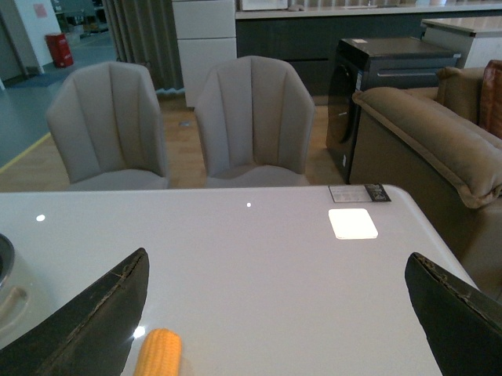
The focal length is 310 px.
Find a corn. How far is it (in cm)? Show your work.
Location: (159, 356)
Edge pixels: (140, 352), (180, 352)
Size in pixels = 180 − 140 = 40 px
True size ≈ 4.9 cm
Distance = focal length × true size / size in pixels = 310 × 4.9 / 40 = 38.0 cm
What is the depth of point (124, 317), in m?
0.083
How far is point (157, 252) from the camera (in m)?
0.613
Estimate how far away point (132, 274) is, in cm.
8.6
